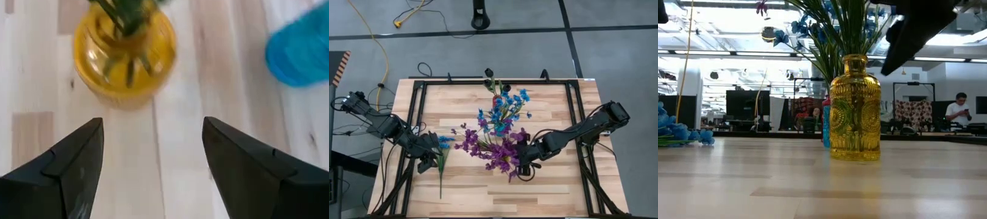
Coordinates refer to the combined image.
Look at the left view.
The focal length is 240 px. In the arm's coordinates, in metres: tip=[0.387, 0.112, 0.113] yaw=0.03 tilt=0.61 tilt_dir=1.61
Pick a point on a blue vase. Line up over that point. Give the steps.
Blue vase: at (318, 46)
Spot straight below the gripper: (143, 139)
Offset right in the image ≈ 0.129 m
Offset up in the image ≈ 0.065 m
Image right, in the arm's axes = (cos(yaw), sin(yaw)) = (cos(0.03), sin(0.03)) = (1.000, 0.030)
Image up, in the arm's axes = (-sin(yaw), cos(yaw)) = (-0.030, 1.000)
Move = offset right * image right + offset up * image up = 0.129 * (1.000, 0.030) + 0.065 * (-0.030, 1.000) = (0.127, 0.069) m
Target = tip + move = (0.387, 0.112) + (0.127, 0.069) = (0.514, 0.181) m
Distance to move = sqrt(0.127^2 + 0.069^2) = 0.145 m
Already lined up (within 0.02 m)? 0.145 >= 0.02, so no
